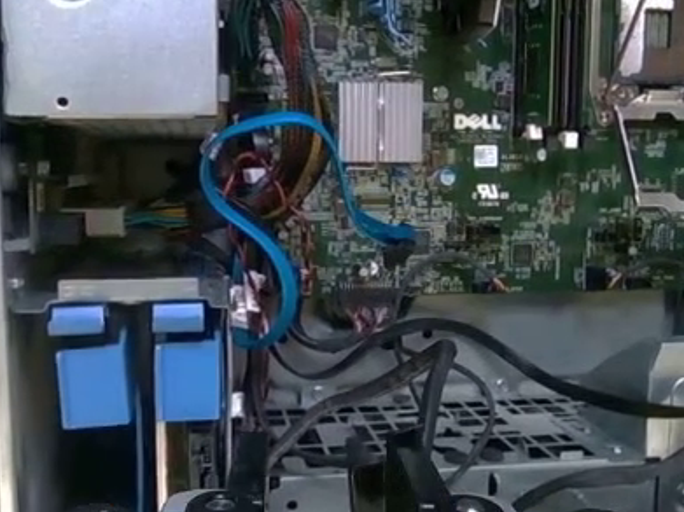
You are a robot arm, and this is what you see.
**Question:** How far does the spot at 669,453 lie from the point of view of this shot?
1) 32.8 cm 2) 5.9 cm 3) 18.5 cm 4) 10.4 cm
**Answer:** 1)

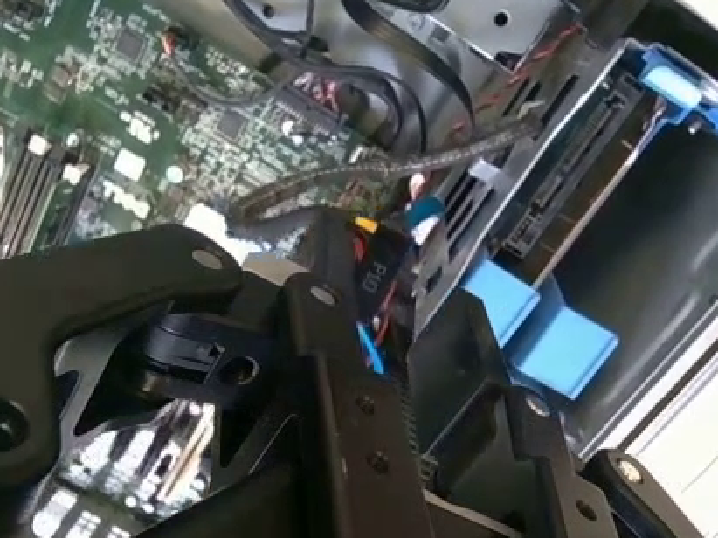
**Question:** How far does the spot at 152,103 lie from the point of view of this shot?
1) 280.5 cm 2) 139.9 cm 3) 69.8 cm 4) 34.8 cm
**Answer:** 4)

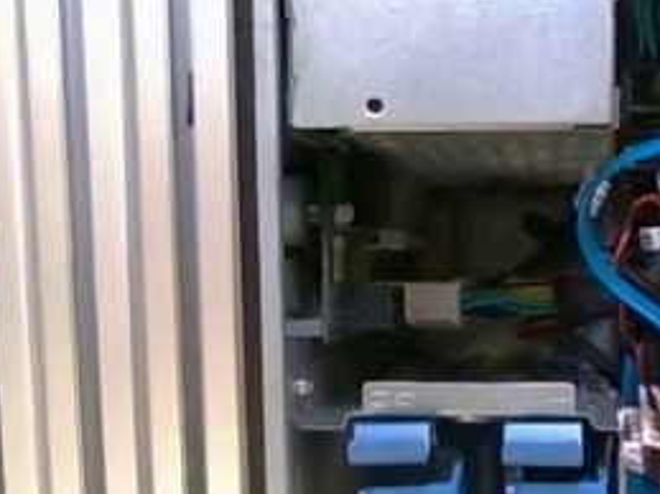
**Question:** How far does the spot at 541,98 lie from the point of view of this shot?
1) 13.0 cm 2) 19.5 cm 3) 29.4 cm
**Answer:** 2)

